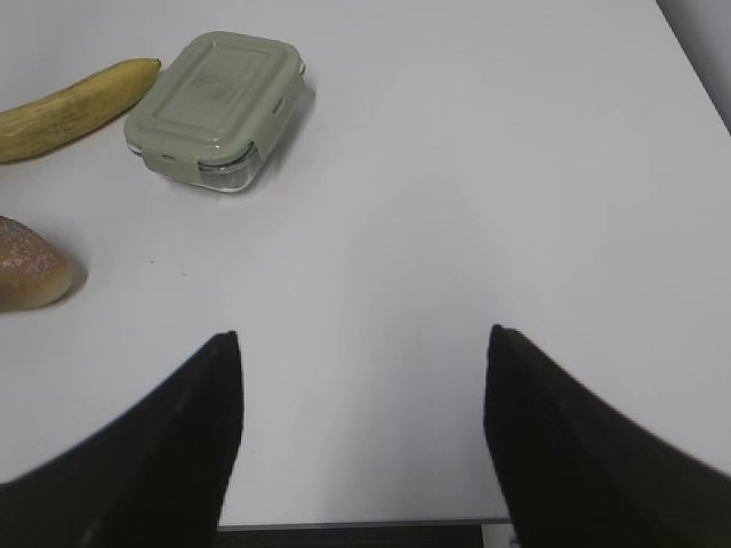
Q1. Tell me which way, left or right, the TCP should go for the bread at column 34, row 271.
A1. Left

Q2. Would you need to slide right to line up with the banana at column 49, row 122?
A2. No

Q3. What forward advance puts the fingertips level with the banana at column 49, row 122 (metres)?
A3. 0.369 metres

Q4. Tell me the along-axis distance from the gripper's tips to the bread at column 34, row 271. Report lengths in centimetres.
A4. 23.5 centimetres

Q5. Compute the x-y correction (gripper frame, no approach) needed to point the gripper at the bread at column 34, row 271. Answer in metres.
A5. 0.208 metres left / 0.089 metres down

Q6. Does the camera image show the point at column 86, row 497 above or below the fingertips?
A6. Below

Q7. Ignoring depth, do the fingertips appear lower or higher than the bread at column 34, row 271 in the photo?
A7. Lower

